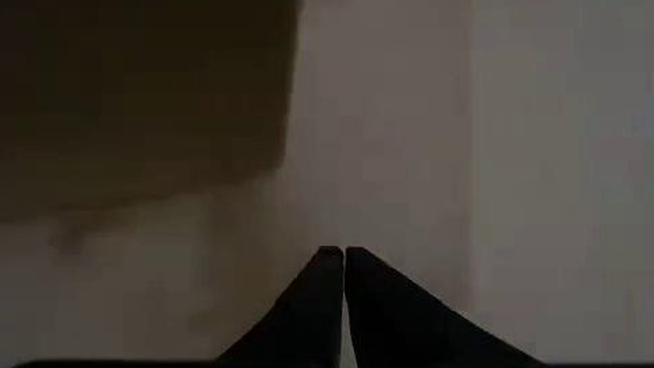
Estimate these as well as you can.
> Farther one, the spot at 418,292 or the box wall near 82,65?
A: the box wall near 82,65
B: the spot at 418,292
A
> Find the depth of the spot at 80,74.
A: 0.139 m
B: 0.082 m
A
> Camera-to-spot at 16,101 range?
A: 0.135 m
B: 0.650 m
C: 0.061 m
D: 0.296 m
A
> If I'm looking through this camera, how far away is the spot at 559,34?
A: 0.112 m
B: 0.163 m
B
> Tell me if the spot at 339,181 is farther away than the spot at 566,0.
A: Yes
B: No
B
